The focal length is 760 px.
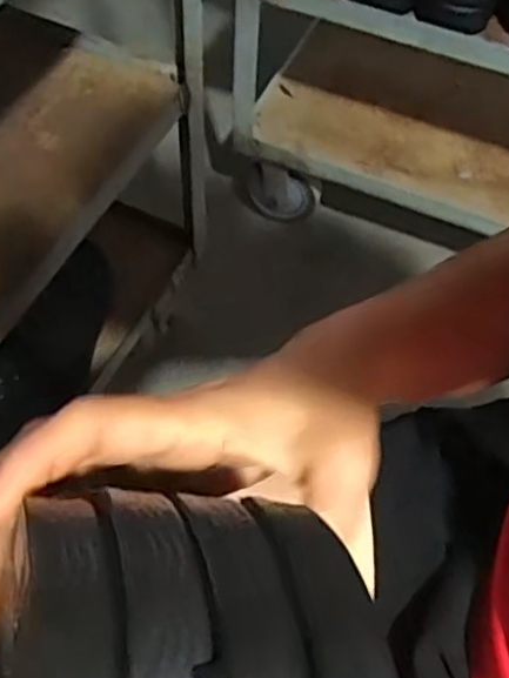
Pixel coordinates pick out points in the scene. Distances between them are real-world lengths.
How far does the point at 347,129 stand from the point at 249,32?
0.19 m

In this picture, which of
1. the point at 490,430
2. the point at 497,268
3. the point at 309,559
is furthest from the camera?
the point at 490,430

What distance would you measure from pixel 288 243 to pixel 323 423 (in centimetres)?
79.7

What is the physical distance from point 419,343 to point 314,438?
4.06 inches

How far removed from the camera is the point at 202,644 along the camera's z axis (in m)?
0.15

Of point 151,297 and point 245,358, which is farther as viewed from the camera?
point 245,358

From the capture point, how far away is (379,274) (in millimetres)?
1082

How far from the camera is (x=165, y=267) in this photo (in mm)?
895

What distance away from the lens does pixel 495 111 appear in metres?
1.03

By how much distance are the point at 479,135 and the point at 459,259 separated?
0.72m

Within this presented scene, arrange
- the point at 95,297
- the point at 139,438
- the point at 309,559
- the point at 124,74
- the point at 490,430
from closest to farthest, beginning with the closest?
the point at 309,559 → the point at 139,438 → the point at 490,430 → the point at 124,74 → the point at 95,297

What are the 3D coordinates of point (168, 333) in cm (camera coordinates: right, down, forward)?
(-11.4, -0.7, 101.6)

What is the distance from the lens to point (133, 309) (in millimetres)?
864

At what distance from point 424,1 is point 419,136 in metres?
0.26

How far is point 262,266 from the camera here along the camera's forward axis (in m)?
1.03

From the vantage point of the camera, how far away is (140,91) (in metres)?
0.74

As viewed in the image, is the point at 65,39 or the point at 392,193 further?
the point at 392,193

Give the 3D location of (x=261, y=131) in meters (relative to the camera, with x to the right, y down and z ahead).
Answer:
(0.009, -0.276, 1.022)

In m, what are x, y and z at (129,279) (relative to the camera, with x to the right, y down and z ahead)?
(-0.140, -0.067, 0.859)

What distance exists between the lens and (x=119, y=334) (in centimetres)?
85.3

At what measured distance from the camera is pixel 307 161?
1020 mm

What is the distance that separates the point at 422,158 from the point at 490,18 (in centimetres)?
23.7

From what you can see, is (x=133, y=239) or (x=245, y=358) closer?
(x=133, y=239)
